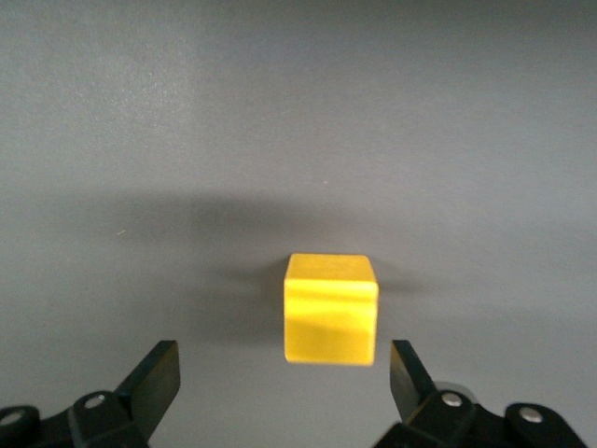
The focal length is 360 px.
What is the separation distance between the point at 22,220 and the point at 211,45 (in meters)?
0.167

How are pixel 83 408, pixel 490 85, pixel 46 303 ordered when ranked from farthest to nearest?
pixel 46 303 > pixel 490 85 > pixel 83 408

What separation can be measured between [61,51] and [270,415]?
272mm

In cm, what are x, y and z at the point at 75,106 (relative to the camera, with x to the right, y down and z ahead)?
(-13.9, -7.3, 22.0)

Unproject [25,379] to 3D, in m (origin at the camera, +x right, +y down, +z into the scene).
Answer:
(-0.198, 0.111, 0.257)

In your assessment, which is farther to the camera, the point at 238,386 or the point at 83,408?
the point at 238,386

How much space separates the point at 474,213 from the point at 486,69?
0.084m

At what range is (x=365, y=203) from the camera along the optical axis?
0.737ft

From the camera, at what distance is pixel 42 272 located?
9.49 inches

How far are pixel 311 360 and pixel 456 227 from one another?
121mm

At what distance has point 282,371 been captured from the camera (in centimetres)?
24.9

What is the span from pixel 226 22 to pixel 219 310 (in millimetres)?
178

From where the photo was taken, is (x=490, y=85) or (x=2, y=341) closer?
(x=490, y=85)

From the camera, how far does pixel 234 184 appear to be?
225 millimetres

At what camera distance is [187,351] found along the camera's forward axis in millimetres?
248

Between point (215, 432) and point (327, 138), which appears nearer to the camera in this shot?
point (327, 138)

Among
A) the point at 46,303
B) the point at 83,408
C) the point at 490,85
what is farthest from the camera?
the point at 46,303

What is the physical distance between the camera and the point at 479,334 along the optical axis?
9.37 inches

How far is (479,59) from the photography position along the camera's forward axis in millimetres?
206

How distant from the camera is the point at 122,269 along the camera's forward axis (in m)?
0.239

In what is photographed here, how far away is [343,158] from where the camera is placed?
220 millimetres

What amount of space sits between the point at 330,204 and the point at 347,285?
64 mm

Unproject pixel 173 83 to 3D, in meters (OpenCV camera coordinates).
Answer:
(-0.077, -0.085, 0.215)
